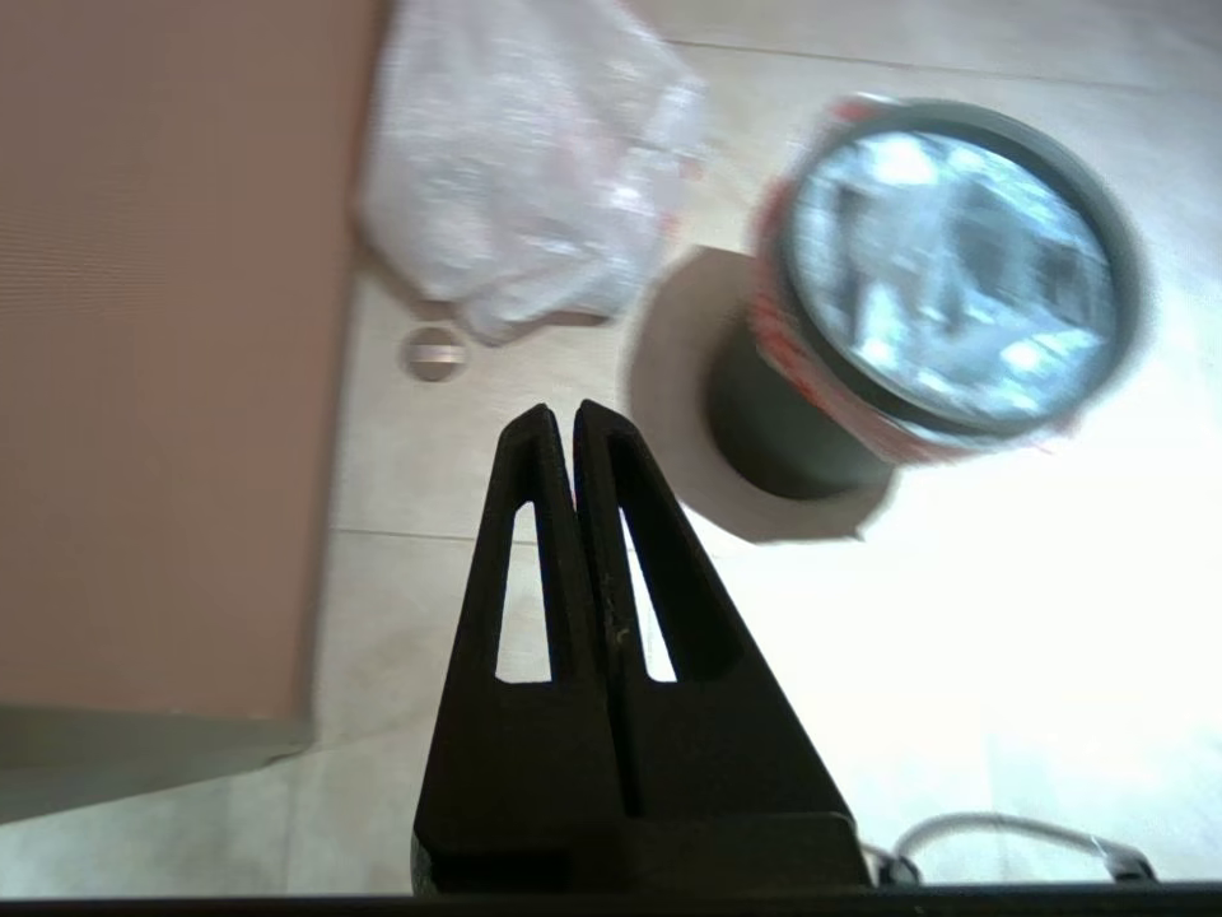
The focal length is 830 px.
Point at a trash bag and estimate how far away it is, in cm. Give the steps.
Pixel: (533, 131)
Opposite edges: (369, 146), (682, 189)
Apparent size = √((682 - 369)² + (189 - 146)²) = 316 px
True size ≈ 31.1 cm
Distance from the camera = focal length · true size / apparent size = 830 · 31.1 / 316 = 81.7 cm
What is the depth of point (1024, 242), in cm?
61.5
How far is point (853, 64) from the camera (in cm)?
92.3
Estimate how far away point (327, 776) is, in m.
0.69
